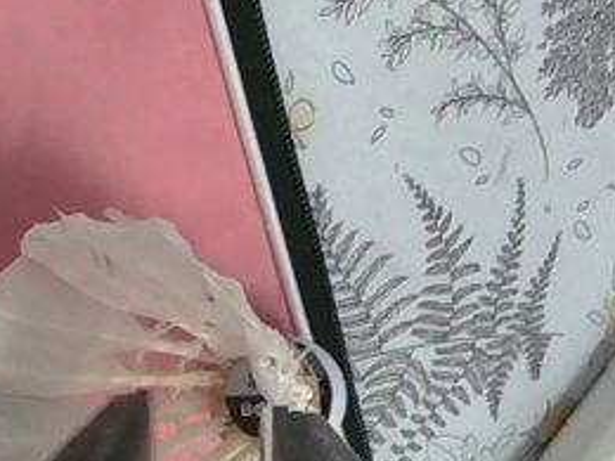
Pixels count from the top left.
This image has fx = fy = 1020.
Q1. Find out if the spot at pixel <452, 216> is farther than 0.2 m from the camera
1: No 2: Yes
A1. 2: Yes

Q2. Say the depth of the spot at pixel <559, 294>.
1: 0.318 m 2: 0.156 m
A2. 1: 0.318 m

Q3. What's the distance from my viewpoint to the spot at pixel <190, 17>?
1: 0.055 m 2: 0.128 m 3: 0.195 m 4: 0.084 m
A3. 3: 0.195 m

Q4. What's the depth to the spot at pixel <597, 424>?
1: 0.081 m 2: 0.206 m 3: 0.129 m 4: 0.329 m
A4. 4: 0.329 m

